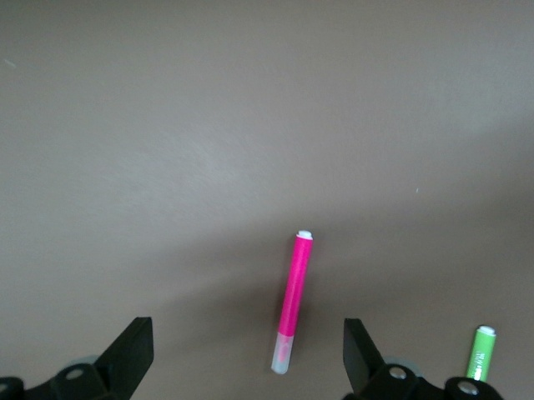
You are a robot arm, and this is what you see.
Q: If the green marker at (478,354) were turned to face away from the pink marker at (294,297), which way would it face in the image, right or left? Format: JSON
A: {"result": "right"}
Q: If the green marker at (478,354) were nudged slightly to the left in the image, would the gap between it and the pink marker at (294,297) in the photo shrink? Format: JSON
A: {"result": "yes"}
